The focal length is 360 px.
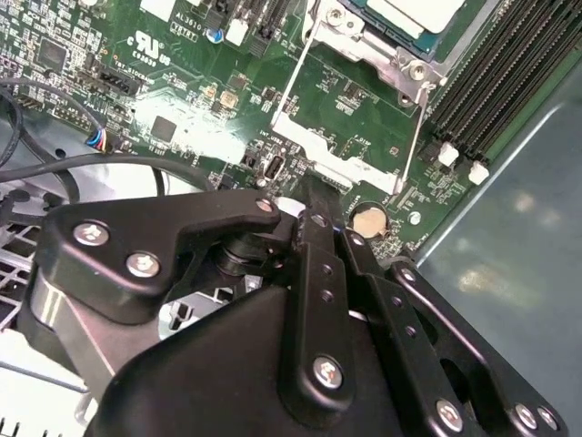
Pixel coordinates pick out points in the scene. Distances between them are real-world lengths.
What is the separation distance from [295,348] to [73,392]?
14.4cm

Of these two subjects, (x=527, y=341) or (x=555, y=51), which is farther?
(x=527, y=341)

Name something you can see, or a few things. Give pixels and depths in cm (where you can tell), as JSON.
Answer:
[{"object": "thin lever wire", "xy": [417, 130]}, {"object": "coin battery", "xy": [368, 219], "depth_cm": 20.7}, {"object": "cpu", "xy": [414, 14], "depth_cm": 15.8}, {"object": "white memory clips", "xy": [446, 155], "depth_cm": 17.7}, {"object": "metal-framed socket", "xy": [386, 62], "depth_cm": 16.9}]

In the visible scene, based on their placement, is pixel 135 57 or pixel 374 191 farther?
pixel 374 191

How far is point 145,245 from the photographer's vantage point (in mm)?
77

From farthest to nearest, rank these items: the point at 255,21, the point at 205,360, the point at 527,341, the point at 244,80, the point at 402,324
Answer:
the point at 527,341 > the point at 244,80 > the point at 255,21 > the point at 402,324 > the point at 205,360

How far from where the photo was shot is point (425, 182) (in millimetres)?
204

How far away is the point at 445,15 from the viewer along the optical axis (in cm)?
15.8

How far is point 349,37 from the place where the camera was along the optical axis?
163 millimetres

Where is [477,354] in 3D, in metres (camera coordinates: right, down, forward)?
(0.052, 0.039, 0.099)

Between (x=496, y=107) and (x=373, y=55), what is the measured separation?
72 mm

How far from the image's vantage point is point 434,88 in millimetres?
176

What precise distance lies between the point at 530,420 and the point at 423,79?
14.6 centimetres

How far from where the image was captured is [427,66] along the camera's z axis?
0.557 ft

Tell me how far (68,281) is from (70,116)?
0.149 metres

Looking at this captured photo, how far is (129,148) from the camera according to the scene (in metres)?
0.192

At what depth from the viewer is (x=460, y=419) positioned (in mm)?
68

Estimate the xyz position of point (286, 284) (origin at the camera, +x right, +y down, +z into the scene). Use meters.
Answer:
(-0.001, 0.019, 0.099)
